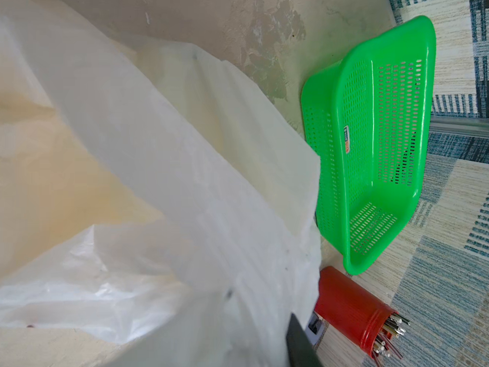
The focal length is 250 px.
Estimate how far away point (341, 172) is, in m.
0.352
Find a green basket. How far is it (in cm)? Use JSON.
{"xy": [367, 98], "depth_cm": 50.1}
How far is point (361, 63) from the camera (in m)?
0.461
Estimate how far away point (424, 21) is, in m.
0.374
